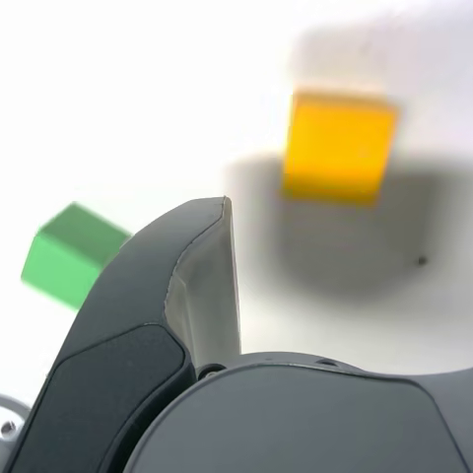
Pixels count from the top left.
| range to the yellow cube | 15.5 cm |
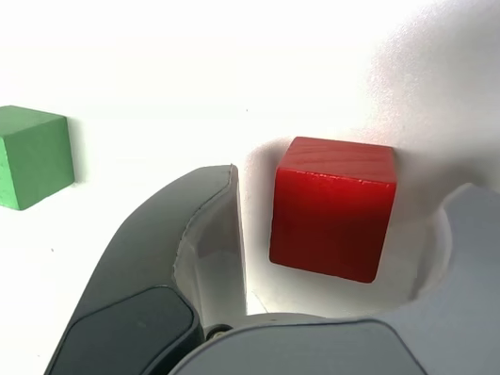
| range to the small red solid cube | 12.6 cm |
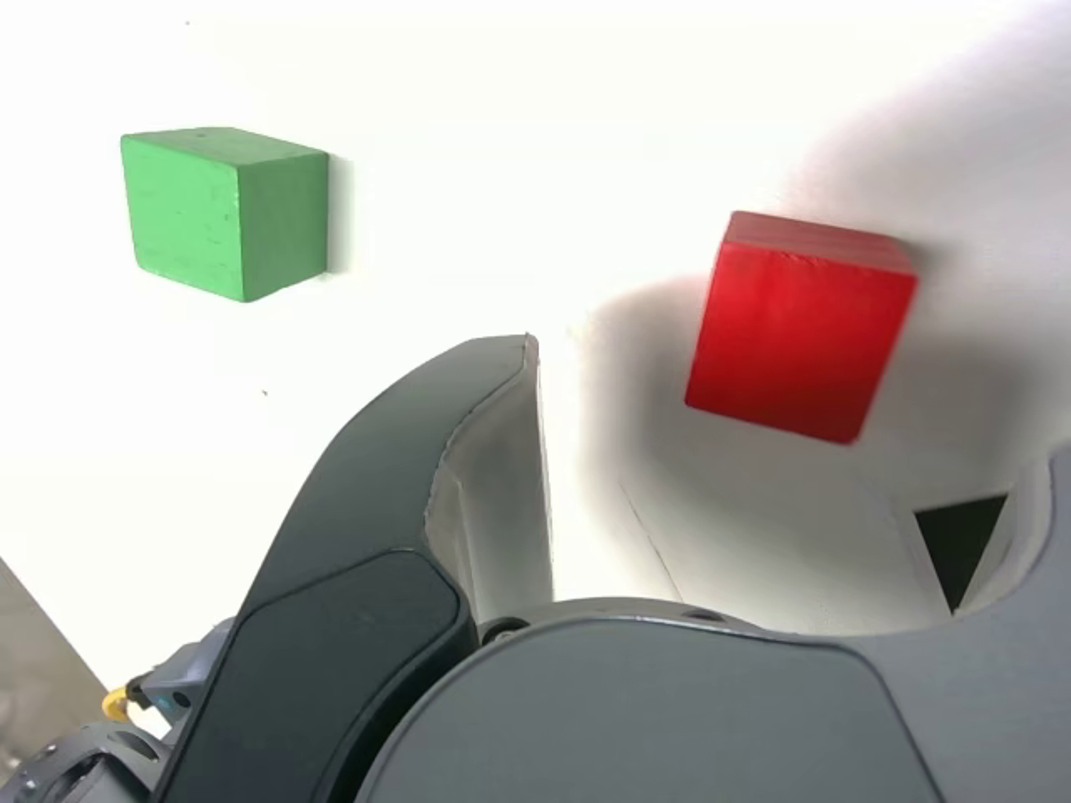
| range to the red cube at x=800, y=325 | 13.9 cm |
